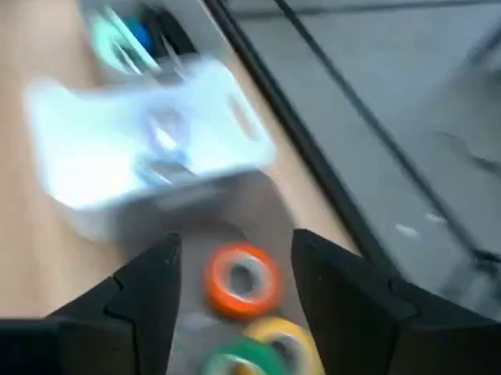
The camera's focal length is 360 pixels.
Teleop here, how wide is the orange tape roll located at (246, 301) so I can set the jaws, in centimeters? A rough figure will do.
6 cm

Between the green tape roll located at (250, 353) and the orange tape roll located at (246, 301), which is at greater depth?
The orange tape roll

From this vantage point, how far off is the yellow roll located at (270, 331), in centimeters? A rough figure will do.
29 cm

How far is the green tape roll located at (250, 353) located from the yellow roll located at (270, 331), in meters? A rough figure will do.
0.04 m

